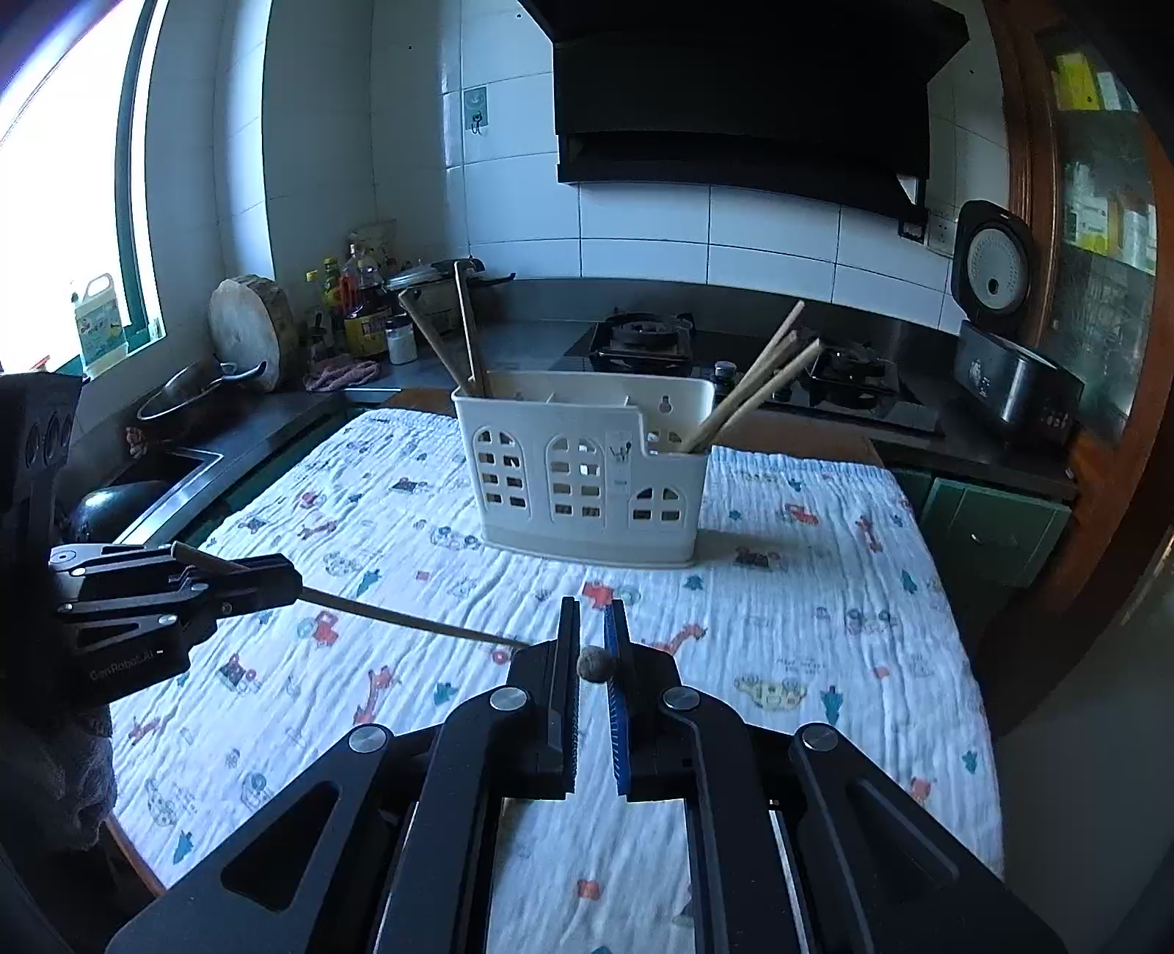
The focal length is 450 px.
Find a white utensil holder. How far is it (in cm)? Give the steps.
Location: (577, 472)
Edges: (468, 462), (705, 474)
Apparent size = √((705 - 468)² + (474 - 462)²) = 237 px
Physical size ≈ 18.6 cm
Distance from the camera = focal length · physical size / apparent size = 450 · 18.6 / 237 = 35.3 cm
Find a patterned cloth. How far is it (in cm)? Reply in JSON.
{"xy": [808, 610], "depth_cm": 32.6}
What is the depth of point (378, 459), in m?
0.548
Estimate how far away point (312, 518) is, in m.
0.444
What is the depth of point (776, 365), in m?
0.241
